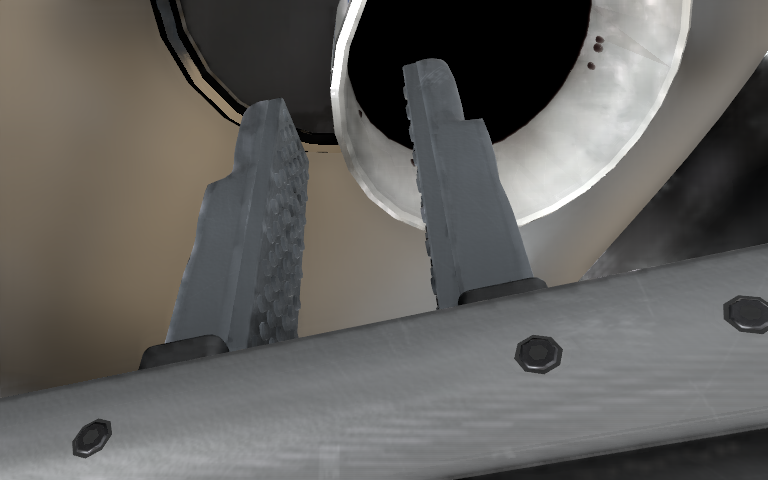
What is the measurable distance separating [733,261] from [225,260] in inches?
3.00

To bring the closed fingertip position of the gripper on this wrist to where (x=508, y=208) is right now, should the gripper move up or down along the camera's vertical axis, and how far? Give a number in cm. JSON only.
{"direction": "down", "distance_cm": 2.5}

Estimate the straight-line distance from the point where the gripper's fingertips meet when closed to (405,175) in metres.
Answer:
0.03

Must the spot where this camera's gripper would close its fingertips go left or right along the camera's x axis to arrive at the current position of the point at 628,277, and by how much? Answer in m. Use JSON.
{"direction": "right", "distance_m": 0.034}

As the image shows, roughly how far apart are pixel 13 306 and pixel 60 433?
142 mm

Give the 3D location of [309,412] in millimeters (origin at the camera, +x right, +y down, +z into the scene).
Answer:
(-8, 18, 65)

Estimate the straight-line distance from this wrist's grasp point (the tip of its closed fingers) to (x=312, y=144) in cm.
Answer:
3.8

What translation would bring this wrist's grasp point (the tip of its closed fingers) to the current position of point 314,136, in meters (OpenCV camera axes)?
(-0.014, -0.001, 0.036)

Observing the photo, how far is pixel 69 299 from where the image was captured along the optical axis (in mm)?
196

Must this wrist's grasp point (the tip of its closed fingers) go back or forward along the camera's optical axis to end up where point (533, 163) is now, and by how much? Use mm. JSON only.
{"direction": "forward", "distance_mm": 34}

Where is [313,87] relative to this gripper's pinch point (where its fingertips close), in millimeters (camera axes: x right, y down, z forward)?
(-13, -13, 26)

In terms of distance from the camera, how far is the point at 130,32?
6.12 inches

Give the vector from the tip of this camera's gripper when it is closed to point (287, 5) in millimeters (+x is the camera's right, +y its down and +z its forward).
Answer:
(-18, -31, 10)

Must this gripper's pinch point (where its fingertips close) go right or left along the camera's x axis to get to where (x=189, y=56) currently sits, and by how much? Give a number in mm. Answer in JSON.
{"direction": "left", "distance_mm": 43}

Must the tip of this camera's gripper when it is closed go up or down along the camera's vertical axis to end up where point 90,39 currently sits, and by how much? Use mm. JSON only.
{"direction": "up", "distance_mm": 19}

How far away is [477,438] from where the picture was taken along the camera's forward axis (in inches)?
2.29

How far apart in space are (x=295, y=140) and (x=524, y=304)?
9.5 cm

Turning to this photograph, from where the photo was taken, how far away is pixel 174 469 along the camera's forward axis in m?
0.06

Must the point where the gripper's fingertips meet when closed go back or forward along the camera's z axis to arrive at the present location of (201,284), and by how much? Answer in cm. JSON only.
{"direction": "back", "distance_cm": 4.8}

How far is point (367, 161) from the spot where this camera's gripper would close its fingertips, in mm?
12
